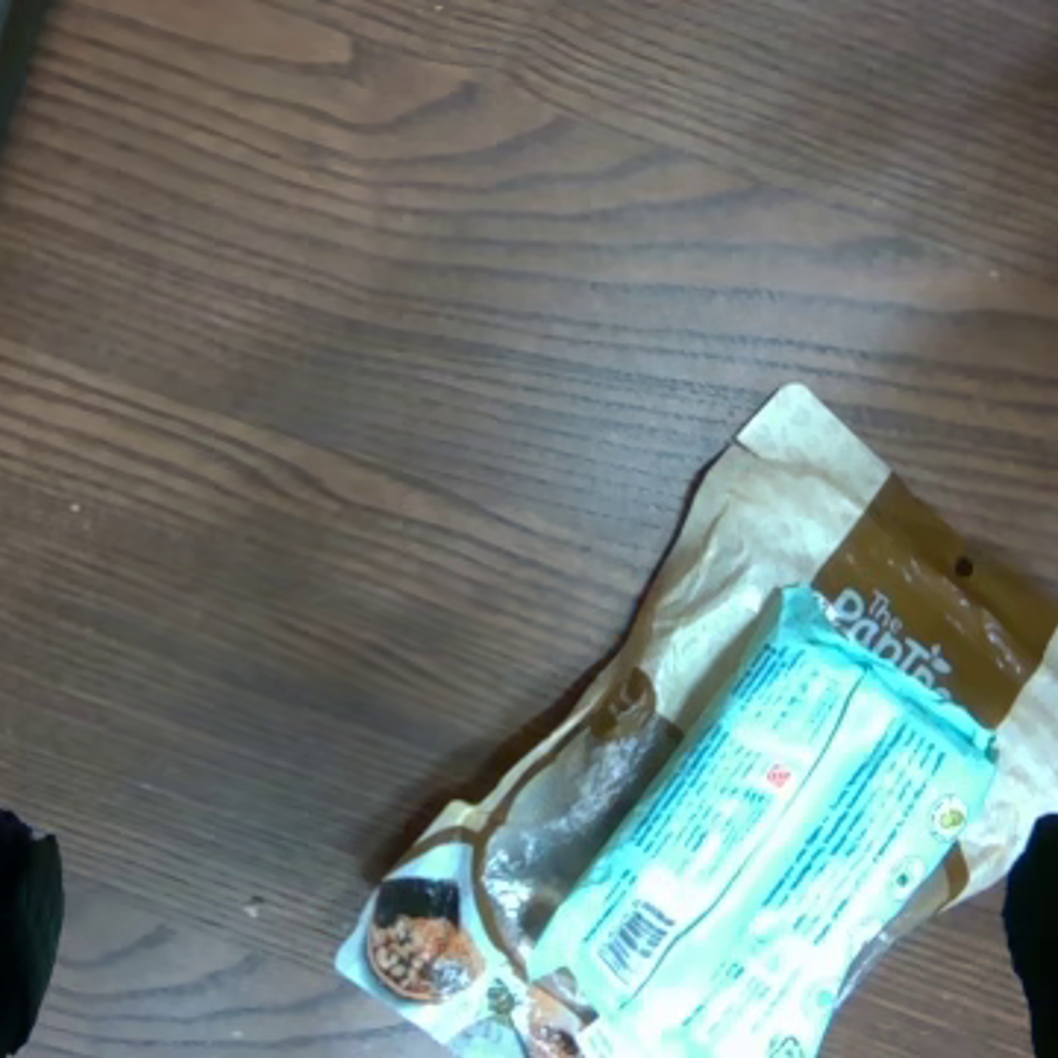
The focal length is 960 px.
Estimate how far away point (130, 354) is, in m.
0.29
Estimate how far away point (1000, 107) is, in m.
0.29
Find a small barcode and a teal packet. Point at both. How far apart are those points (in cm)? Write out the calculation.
Small barcode: pixel (636, 941), depth ≈ 25.5 cm
Teal packet: pixel (812, 797), depth ≈ 25.2 cm
Difference across the image ≈ 6.1 cm
Depth difference = 25.5 - 25.2 = 0.3 cm
Straight-line distance = √(difference across the image² + depth difference²) = √(6.1² + 0.3²) = 6.1 cm
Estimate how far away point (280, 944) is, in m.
0.31
